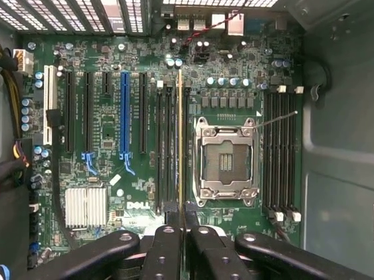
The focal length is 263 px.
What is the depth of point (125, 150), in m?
0.29
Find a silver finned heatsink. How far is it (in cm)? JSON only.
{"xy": [86, 205], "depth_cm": 28.8}
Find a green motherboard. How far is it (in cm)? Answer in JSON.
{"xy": [112, 48], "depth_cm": 29.7}
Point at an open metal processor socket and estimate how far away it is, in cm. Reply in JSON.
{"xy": [226, 160], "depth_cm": 30.0}
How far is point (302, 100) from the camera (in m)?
0.31
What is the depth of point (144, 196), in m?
0.30
